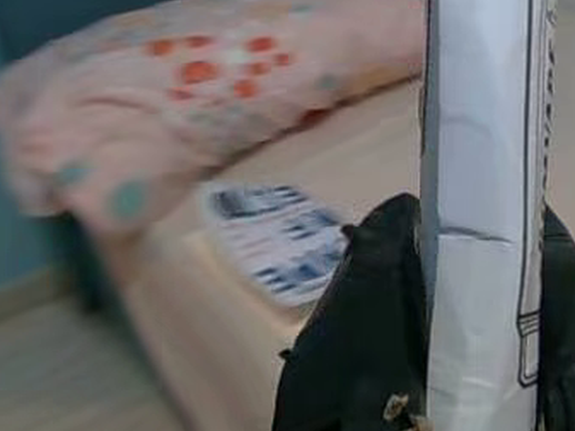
the flat white barcoded packet at (493, 77) range from camera: 0.07 metres
farther object (the point at (176, 114) | the point at (417, 237)): the point at (176, 114)
line length the point at (557, 411) to the flat white barcoded packet at (493, 77): 0.03 metres
distance from camera to the point at (439, 343): 0.07 metres
the point at (557, 411) depth: 0.06 metres
far object the point at (354, 91) vs the point at (231, 363): the point at (354, 91)
point-to-point distance the point at (417, 237)–the point at (354, 91): 0.87 metres
3D distance between the point at (326, 12) and the point at (231, 363): 0.48 metres
